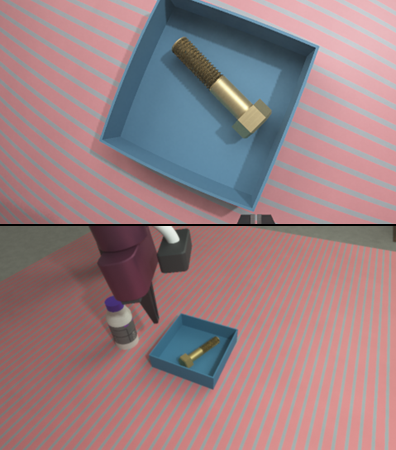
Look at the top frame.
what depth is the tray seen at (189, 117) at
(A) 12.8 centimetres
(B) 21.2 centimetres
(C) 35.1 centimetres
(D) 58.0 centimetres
B

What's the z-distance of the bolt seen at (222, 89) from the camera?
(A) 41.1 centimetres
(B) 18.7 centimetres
B

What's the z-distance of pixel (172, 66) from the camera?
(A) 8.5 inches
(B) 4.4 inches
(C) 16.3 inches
A

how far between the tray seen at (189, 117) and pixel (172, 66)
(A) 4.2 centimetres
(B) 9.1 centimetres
A

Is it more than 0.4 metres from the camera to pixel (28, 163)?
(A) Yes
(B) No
B

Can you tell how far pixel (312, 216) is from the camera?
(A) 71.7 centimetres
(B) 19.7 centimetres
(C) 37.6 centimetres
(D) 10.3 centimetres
B

